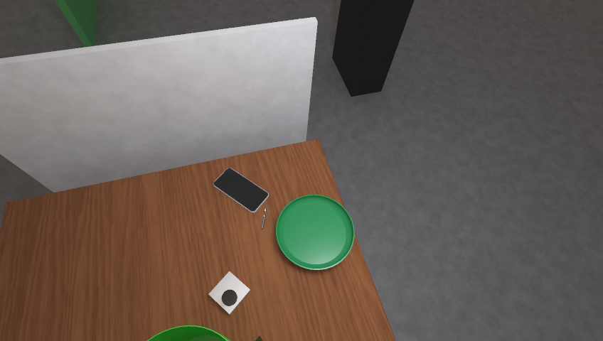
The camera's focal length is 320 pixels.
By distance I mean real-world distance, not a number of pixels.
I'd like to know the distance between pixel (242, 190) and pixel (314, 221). 21cm.
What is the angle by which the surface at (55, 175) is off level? 90°.
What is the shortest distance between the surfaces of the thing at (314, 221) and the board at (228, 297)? 11cm.
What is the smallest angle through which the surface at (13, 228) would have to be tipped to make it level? 0°.
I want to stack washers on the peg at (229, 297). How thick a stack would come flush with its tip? 1cm.
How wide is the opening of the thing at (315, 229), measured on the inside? 19cm.
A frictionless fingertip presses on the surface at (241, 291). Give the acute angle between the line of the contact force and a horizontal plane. 89°.
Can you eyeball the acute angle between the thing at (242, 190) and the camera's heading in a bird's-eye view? 59°.
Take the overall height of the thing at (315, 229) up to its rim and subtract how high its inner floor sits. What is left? 2cm.
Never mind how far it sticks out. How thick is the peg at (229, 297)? 3cm.
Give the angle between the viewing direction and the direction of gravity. 31°.
